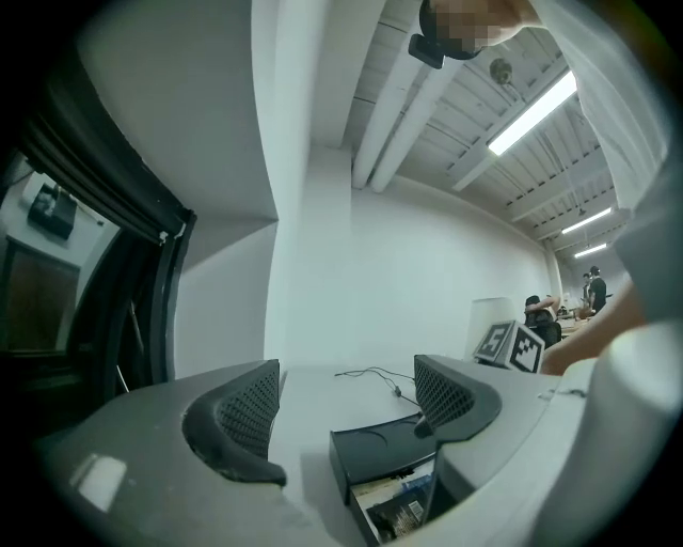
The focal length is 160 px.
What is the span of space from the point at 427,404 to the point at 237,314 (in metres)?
0.430

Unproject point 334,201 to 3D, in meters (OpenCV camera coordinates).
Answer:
(-0.068, -0.567, 1.168)

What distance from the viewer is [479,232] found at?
5.780 feet

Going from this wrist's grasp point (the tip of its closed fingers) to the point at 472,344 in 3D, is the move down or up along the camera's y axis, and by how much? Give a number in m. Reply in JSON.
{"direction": "down", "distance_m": 0.116}

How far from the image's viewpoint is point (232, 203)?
351 mm

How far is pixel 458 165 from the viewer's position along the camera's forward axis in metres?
1.518

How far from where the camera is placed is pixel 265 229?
42.3 cm

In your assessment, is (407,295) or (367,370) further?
(407,295)

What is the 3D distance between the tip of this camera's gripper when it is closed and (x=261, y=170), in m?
0.347

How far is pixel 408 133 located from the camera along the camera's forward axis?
89.4 cm

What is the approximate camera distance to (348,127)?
4.318 feet

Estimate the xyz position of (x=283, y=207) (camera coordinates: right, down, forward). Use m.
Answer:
(-0.195, -0.219, 0.482)

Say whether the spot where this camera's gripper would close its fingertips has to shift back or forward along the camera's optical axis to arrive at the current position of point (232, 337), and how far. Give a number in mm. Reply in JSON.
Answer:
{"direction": "forward", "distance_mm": 234}

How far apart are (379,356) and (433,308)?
0.677 m

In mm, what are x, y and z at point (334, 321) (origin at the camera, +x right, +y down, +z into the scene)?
(-55, 284, 973)

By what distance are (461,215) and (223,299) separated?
8.037 ft

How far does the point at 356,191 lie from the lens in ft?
4.861

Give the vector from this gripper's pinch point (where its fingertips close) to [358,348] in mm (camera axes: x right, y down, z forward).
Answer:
(104, 509, 1052)

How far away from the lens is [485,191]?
1.899 meters

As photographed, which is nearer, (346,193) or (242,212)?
(242,212)

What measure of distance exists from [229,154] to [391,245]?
136.1 centimetres

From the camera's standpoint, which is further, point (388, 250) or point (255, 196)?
point (388, 250)

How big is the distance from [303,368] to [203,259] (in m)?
0.759

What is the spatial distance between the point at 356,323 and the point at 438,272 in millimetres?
954

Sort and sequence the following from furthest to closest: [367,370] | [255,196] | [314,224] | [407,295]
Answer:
[407,295] > [314,224] > [367,370] > [255,196]

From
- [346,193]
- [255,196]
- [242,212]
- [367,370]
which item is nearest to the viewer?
[255,196]

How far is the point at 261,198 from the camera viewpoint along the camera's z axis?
34.6cm
